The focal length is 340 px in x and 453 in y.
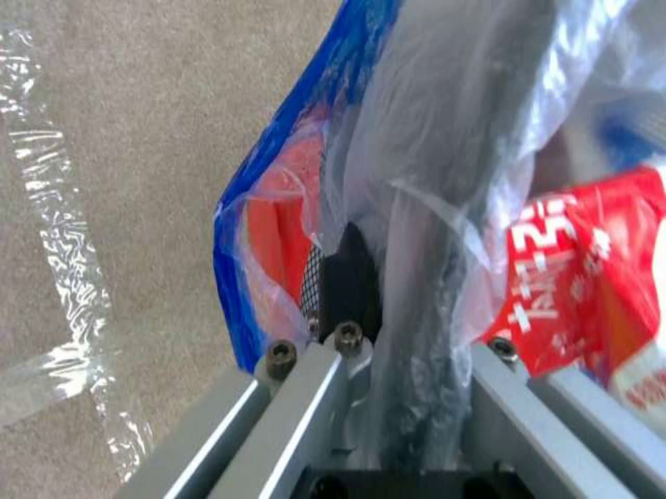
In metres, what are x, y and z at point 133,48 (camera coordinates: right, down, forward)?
(-0.223, -0.168, 0.375)

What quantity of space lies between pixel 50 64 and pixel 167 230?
0.17 metres

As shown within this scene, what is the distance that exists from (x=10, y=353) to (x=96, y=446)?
114 mm

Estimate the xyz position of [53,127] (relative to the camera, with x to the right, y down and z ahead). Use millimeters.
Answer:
(-294, -96, 353)

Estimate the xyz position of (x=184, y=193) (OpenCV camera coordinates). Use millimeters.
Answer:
(-175, -49, 398)

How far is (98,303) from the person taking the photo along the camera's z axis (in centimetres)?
37.3

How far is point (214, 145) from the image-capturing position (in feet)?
1.34

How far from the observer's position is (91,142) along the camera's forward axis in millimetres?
365

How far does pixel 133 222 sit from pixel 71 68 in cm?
13.5

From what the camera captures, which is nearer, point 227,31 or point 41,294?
point 41,294

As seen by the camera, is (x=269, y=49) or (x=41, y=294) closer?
(x=41, y=294)

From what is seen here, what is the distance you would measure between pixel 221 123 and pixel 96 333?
22.8 cm

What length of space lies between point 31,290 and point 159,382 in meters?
0.15

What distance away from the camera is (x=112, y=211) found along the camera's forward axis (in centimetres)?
37.4

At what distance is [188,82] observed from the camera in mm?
396

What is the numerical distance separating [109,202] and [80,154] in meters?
0.05

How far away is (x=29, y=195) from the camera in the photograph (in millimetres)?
348

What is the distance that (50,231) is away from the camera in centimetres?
35.5

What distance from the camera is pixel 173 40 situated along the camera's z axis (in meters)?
0.39

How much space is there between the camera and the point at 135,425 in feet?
1.28
